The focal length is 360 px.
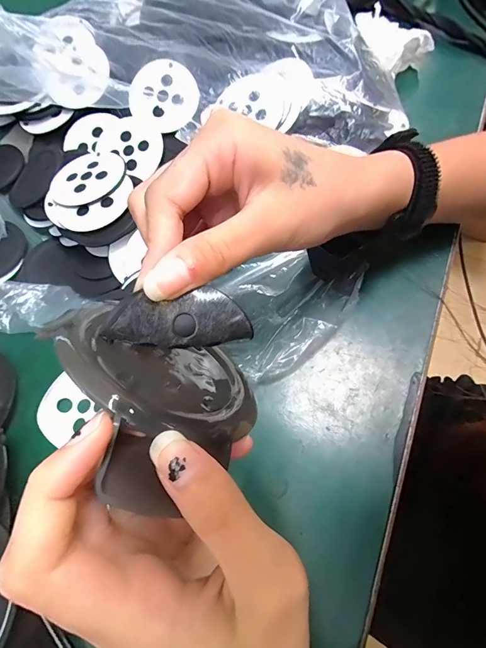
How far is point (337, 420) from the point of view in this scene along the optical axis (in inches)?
10.15

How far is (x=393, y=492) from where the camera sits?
0.24 metres

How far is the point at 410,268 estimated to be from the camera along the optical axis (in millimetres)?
293

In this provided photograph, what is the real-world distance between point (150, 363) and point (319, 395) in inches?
5.92

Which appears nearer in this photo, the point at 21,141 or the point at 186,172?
the point at 186,172

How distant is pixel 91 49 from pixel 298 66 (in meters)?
0.19

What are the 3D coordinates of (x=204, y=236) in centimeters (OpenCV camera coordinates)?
(-1.5, -3.4, 14.3)

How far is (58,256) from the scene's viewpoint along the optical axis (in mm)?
306

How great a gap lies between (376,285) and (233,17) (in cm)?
27.4

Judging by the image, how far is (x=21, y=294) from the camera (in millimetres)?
279

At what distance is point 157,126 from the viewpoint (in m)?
0.32

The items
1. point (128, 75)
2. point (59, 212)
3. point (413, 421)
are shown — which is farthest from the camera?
point (128, 75)

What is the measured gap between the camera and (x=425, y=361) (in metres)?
0.27

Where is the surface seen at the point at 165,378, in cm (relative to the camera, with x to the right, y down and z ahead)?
(-3.2, 2.2, 14.9)

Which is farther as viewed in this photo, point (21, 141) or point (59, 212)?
point (21, 141)

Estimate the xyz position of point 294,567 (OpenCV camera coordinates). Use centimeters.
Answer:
(1.6, 7.7, 11.5)

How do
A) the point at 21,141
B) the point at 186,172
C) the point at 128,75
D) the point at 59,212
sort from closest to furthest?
the point at 186,172
the point at 59,212
the point at 128,75
the point at 21,141

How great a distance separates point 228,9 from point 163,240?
31.1cm

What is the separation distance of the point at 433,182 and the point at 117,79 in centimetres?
28.3

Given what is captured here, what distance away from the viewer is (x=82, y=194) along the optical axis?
0.28 m

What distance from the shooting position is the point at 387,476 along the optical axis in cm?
24.1

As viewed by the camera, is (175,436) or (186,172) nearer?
(175,436)

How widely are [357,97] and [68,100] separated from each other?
0.26 m
